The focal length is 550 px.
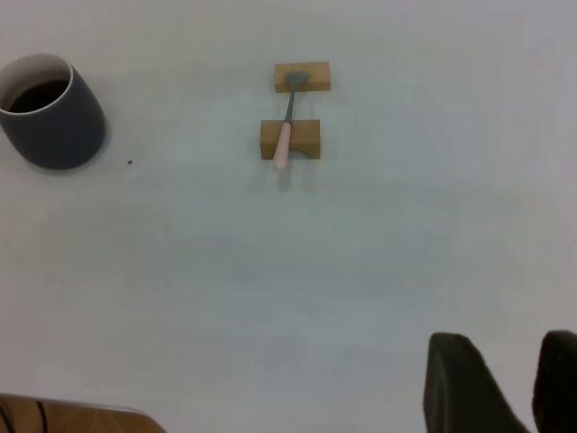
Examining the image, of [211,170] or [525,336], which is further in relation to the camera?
[211,170]

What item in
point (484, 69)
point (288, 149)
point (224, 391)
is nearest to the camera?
point (224, 391)

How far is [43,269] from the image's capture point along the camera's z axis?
517mm

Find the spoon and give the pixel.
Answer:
(286, 135)

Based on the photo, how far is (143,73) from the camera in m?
0.63

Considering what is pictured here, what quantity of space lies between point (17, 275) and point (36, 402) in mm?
121

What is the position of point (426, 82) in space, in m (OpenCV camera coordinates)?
(0.160, -0.155, 0.615)

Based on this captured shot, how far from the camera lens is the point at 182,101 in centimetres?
61.1

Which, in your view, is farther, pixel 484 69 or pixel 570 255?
pixel 484 69

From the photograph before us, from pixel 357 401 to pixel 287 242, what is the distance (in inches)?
6.20

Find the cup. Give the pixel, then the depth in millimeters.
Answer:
(54, 122), 512 millimeters

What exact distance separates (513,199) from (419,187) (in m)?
0.09

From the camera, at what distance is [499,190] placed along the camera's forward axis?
54.5 centimetres

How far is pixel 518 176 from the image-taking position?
0.55 meters

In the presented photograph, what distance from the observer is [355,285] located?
1.641 ft

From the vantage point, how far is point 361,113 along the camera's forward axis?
59.7 cm

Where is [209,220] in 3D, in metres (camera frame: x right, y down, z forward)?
(-0.073, -0.001, 0.537)

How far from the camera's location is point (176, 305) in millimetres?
496

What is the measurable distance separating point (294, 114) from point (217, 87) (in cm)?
9.5
